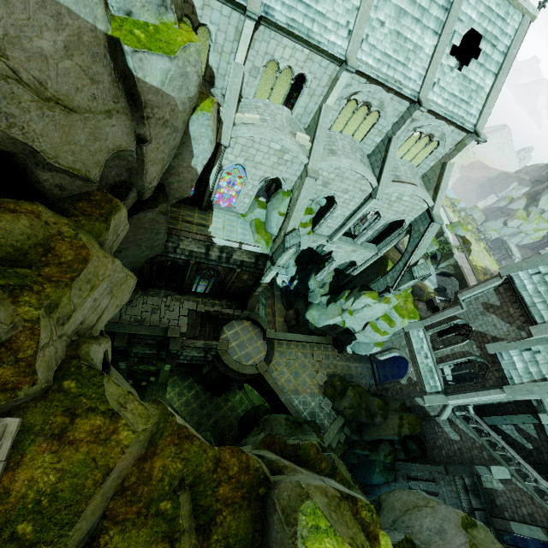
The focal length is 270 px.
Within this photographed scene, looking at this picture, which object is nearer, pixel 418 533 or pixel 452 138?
pixel 418 533

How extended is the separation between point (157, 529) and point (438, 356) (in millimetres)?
26122

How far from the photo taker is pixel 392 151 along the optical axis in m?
19.8

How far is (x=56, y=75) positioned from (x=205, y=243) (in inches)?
545

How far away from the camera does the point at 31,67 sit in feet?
21.4

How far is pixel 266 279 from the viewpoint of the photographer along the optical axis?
22500 mm

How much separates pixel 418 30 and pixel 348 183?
377 inches

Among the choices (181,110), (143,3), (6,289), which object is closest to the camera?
(6,289)

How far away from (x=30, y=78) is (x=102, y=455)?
9.36 meters

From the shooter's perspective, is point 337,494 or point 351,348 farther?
point 351,348

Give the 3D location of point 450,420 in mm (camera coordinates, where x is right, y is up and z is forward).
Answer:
(15619, -12971, 24203)

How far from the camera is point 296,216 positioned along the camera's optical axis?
63.0 ft

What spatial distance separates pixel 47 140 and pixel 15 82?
139 cm

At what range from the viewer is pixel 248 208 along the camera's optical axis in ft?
72.4

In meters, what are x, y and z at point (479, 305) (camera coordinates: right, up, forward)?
(17.26, -2.63, 23.06)

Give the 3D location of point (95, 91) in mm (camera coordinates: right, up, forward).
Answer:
(-5118, 5241, 7855)

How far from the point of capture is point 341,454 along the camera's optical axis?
27.7 m

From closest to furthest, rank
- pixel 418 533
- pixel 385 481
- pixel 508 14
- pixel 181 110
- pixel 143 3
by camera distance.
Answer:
pixel 143 3 → pixel 181 110 → pixel 418 533 → pixel 508 14 → pixel 385 481

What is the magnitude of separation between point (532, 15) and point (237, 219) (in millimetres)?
24407

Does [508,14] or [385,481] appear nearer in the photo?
[508,14]

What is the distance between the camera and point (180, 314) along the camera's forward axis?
79.2 feet

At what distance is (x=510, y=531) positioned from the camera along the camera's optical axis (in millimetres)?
18953

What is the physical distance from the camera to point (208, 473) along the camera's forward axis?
26.4 ft
